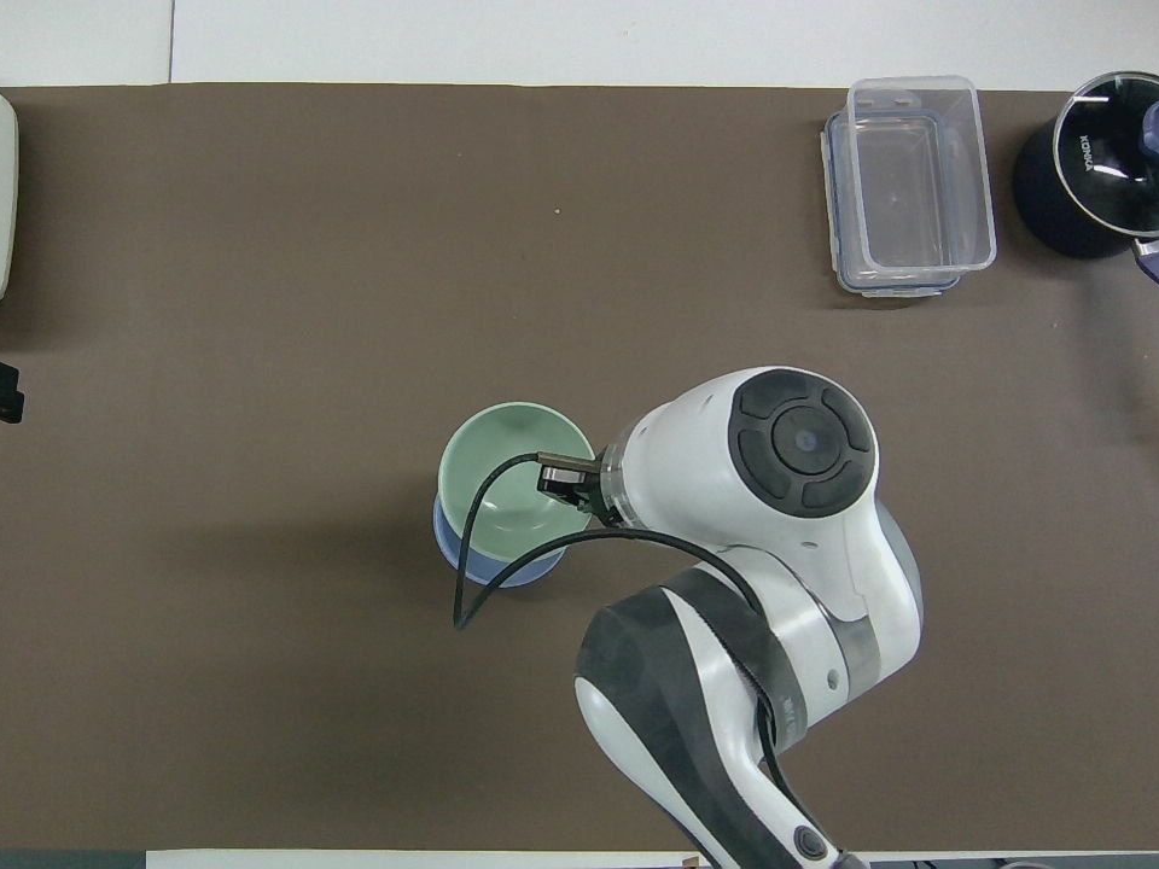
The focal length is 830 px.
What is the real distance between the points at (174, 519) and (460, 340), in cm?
34.6
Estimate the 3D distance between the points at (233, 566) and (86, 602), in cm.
15.2
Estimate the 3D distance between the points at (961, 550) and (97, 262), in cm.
94.9
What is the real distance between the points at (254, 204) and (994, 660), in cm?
90.1
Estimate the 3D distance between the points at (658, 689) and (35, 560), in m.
0.729
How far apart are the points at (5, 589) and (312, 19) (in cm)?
68.6
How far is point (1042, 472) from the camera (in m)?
0.849
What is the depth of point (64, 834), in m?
0.810
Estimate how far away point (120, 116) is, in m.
0.896
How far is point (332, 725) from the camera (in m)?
0.823
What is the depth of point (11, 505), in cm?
84.9
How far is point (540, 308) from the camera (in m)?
0.877
